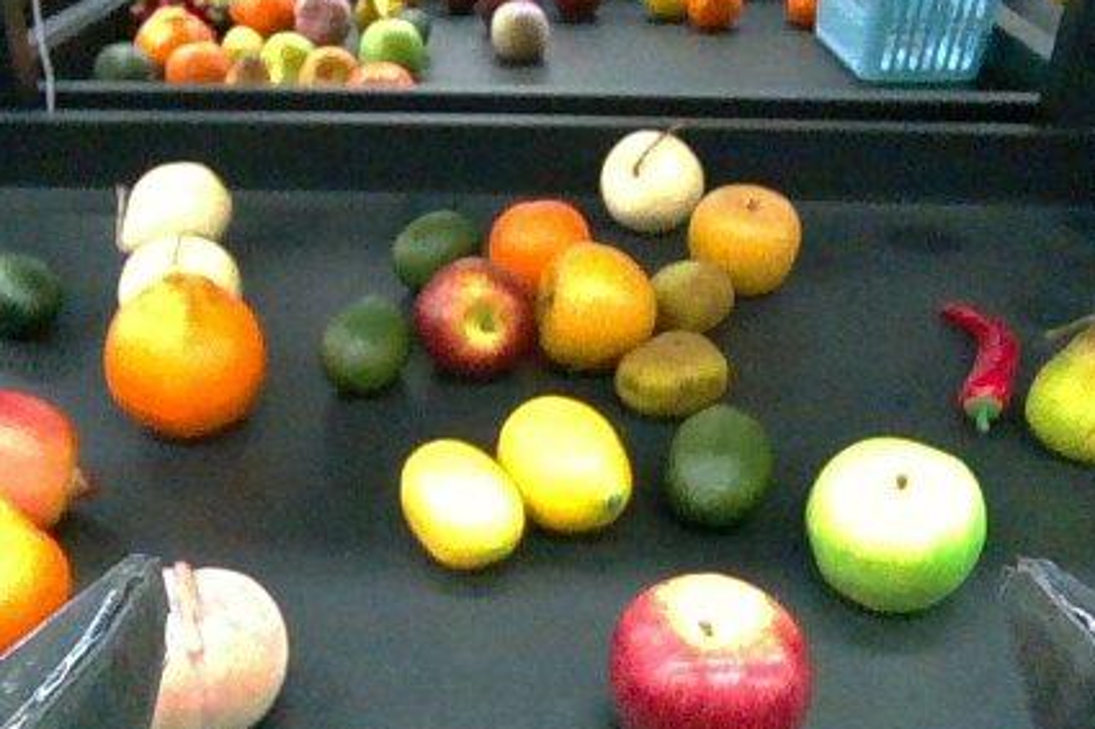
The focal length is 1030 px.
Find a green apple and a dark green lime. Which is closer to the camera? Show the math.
Green apple: pixel (897, 521), depth ≈ 50.1 cm
Dark green lime: pixel (717, 467), depth ≈ 57.2 cm
Compare the depths: 50.1 < 57.2
Closer: green apple
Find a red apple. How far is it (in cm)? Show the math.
Location: (707, 678)
Opposite edges: (609, 680), (812, 680)
Span in pixels = 812 − 609 = 203 px
Physical span ≈ 8.3 cm
Distance = focal length × physical span ÷ span in pixels = 1030 × 8.3 ÷ 203 = 42.1 cm
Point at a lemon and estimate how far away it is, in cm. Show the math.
Location: (565, 462)
Opposite edges: (532, 401), (604, 529)
Span in pixels = √((604 − 532)² + (529 − 401)²) = 147 px
Physical span ≈ 8.6 cm
Distance = focal length × physical span ÷ span in pixels = 1030 × 8.6 ÷ 147 = 60.3 cm
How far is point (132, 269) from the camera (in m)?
0.768
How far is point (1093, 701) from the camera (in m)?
0.086
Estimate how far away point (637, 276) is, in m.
0.734
